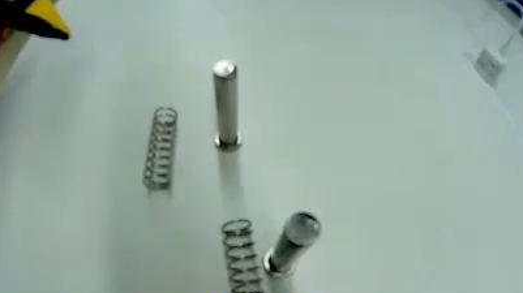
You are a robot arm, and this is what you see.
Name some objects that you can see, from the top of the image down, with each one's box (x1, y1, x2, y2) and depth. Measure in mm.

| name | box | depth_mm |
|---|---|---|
| silver metal pin | [213, 60, 241, 151] | 118 |
| silver metal pin | [263, 212, 321, 277] | 83 |

